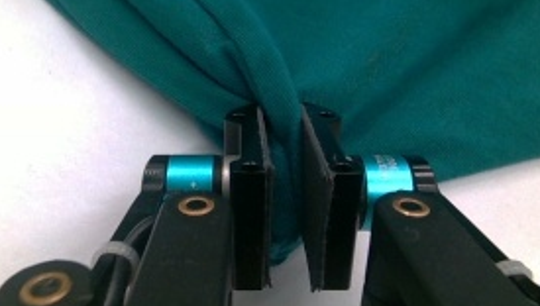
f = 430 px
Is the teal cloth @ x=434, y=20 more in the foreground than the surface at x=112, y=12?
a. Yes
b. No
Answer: b. No
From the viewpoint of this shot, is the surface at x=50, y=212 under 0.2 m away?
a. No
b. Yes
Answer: b. Yes
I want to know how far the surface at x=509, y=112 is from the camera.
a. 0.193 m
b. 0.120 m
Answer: b. 0.120 m
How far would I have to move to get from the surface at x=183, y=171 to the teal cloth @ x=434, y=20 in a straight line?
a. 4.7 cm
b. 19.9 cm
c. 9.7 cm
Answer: c. 9.7 cm
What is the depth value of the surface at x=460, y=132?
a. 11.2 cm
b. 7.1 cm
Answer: a. 11.2 cm
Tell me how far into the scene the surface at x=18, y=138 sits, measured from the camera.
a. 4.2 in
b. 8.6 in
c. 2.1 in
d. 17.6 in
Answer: a. 4.2 in
